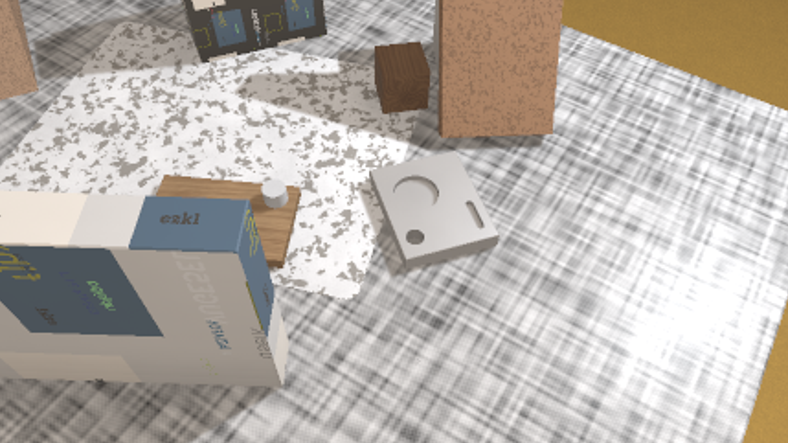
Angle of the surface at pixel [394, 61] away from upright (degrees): 90
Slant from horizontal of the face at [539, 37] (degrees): 58
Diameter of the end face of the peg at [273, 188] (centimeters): 1.7
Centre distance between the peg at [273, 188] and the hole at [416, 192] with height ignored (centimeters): 10.2
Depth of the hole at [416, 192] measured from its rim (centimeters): 0.5
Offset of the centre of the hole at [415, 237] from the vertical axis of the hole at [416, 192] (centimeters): 4.1
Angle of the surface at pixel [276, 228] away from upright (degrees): 89
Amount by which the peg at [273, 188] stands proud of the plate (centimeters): 1.2
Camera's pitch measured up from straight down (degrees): 38
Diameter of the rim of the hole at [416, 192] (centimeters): 3.4
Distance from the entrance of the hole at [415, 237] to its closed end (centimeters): 1.1
